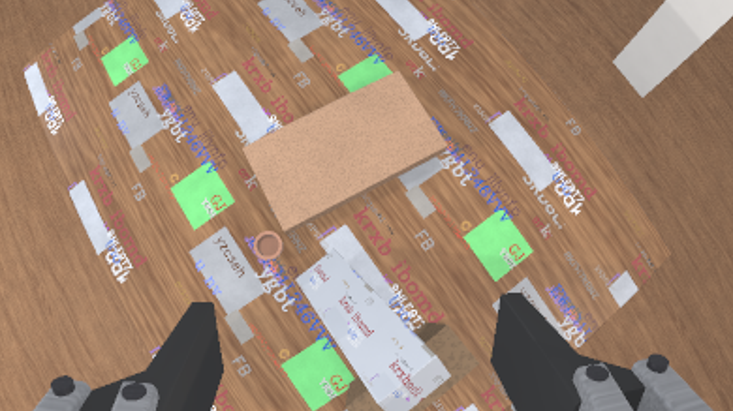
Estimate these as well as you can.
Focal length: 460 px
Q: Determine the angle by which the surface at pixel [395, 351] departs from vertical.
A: approx. 38°
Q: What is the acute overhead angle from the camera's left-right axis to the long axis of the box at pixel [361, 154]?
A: approx. 29°
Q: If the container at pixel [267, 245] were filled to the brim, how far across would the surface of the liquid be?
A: approx. 0.026 metres
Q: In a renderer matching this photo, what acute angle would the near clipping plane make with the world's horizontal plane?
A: approx. 14°
